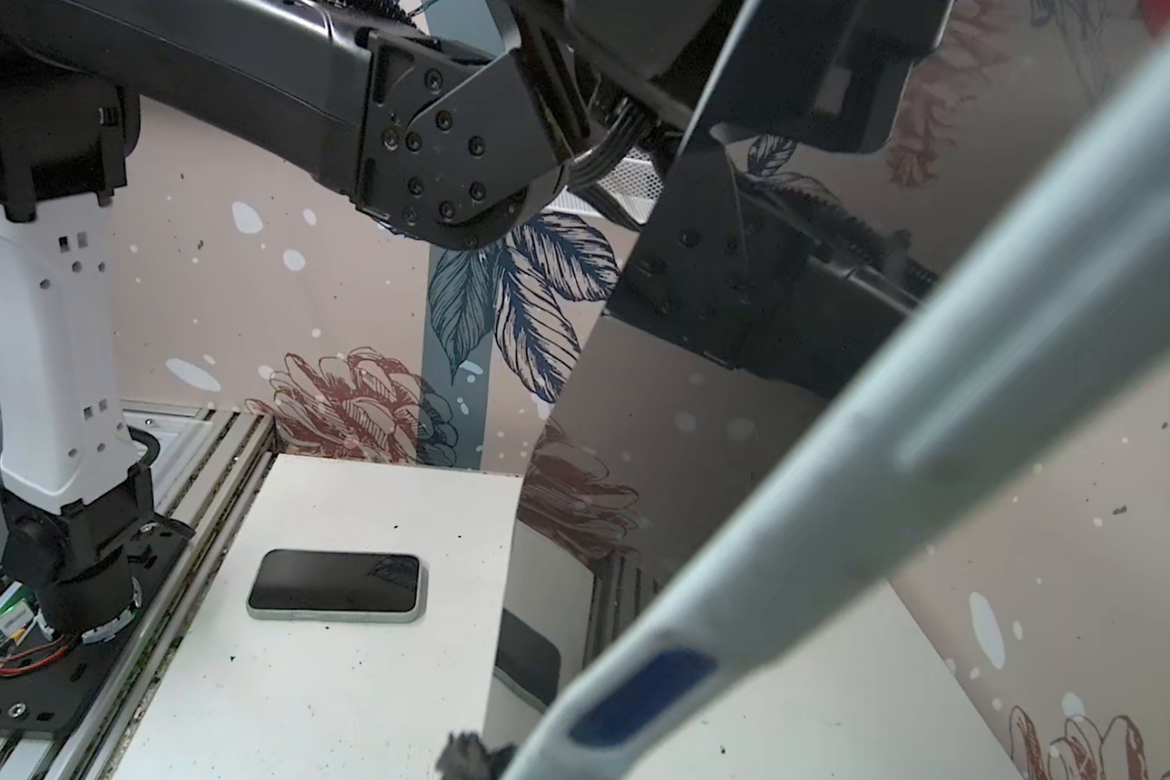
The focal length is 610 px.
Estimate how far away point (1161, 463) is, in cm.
45.5
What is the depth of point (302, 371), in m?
0.754
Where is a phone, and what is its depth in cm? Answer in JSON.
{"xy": [319, 585], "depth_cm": 55.9}
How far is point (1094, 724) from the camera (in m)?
0.476
